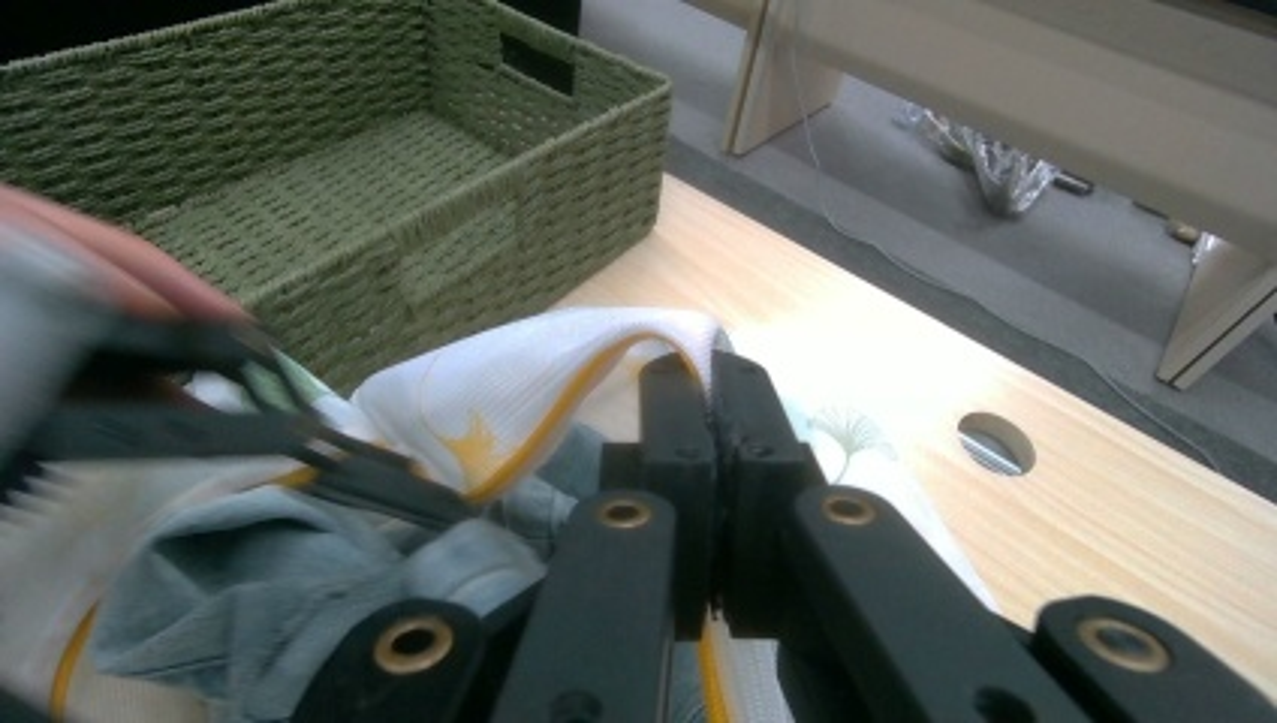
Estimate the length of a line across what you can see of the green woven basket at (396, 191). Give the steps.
Actual size ≈ 39.2 cm
Edges: (46, 195), (658, 195)
Apparent size = 658 - 46 = 612 px
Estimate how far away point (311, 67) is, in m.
0.490
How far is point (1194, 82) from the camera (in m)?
1.182
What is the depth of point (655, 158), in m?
0.465
